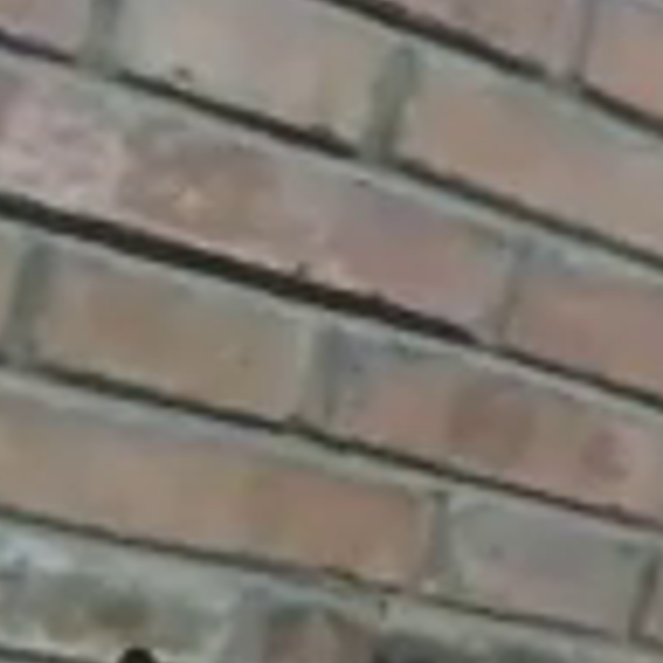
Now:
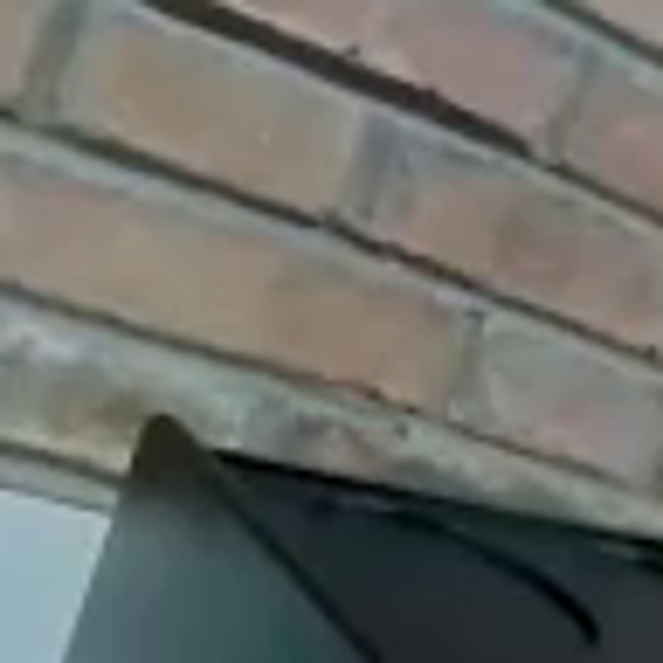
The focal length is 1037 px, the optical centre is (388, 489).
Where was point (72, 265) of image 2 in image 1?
[62, 487]
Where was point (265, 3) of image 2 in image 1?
[217, 235]
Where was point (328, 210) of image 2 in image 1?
[292, 415]
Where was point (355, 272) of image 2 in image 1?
[323, 468]
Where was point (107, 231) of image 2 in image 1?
[90, 454]
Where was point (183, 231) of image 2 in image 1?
[159, 448]
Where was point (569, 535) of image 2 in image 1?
out of view
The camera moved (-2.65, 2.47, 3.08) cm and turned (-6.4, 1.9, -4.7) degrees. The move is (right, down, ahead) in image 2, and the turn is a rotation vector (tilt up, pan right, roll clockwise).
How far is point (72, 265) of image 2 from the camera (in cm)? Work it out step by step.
Match in image 1: (62, 487)
Lens distortion: too large to triangulate
Estimated depth ≈ 36.5 cm
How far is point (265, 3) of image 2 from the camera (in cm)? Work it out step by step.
Match in image 1: (217, 235)
Lens distortion: too large to triangulate
Estimated depth ≈ 35.2 cm
